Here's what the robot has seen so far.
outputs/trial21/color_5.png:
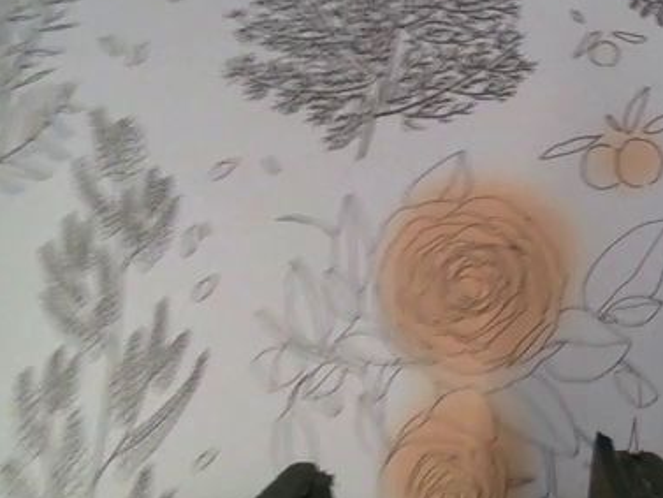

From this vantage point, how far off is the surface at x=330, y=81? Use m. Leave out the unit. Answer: 0.160
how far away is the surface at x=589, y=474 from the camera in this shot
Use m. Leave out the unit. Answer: 0.150
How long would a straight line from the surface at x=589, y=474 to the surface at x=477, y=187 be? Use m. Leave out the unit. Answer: 0.064
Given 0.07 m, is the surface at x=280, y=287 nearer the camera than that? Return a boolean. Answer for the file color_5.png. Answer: false
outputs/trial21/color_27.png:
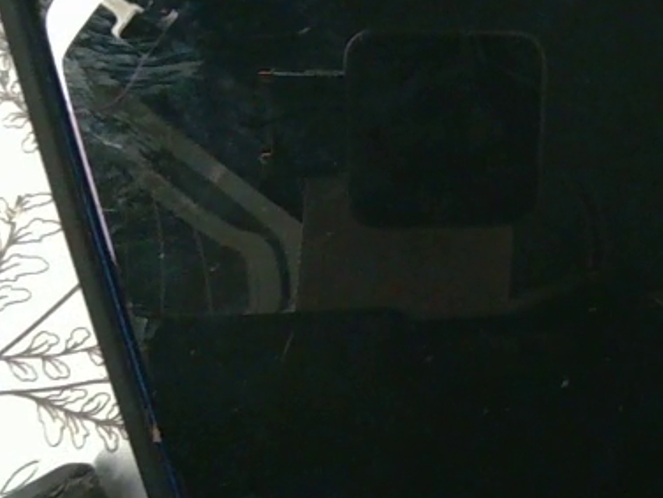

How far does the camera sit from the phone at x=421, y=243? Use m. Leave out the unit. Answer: 0.092
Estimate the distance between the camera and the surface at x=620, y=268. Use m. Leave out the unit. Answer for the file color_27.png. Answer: 0.090
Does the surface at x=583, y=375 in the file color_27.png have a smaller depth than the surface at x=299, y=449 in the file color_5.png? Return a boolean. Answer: true
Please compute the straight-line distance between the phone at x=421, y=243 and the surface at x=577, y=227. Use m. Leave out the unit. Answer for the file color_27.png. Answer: 0.019
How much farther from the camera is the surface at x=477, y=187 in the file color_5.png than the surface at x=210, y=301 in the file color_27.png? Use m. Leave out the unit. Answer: 0.059
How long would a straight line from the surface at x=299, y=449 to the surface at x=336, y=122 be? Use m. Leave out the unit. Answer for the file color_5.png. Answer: 0.067
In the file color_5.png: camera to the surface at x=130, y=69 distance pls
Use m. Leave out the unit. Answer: 0.165
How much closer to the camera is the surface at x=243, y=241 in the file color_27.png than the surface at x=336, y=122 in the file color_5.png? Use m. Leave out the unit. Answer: 0.065
